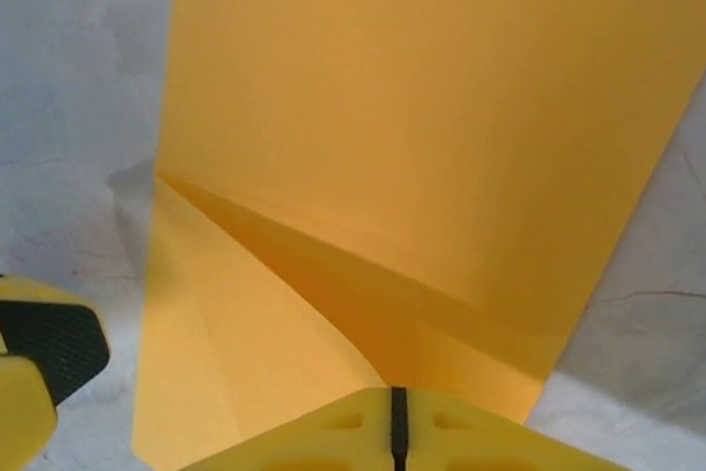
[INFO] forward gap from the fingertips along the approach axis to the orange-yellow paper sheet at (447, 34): 3 cm.
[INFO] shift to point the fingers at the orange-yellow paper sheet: 1 cm to the right, 5 cm up.
